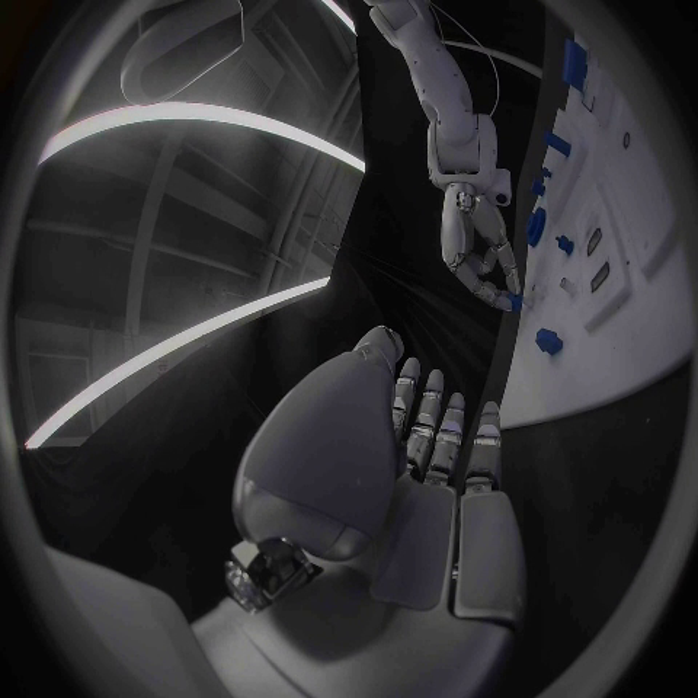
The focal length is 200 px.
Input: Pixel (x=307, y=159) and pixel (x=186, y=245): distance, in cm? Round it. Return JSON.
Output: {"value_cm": 170}
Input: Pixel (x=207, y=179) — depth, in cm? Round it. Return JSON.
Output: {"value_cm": 141}
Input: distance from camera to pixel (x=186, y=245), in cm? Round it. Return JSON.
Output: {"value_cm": 153}
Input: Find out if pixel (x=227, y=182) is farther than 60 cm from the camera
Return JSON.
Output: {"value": true}
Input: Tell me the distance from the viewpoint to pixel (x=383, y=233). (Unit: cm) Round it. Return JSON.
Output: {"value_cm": 139}
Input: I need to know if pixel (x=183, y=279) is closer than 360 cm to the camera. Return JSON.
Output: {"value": true}
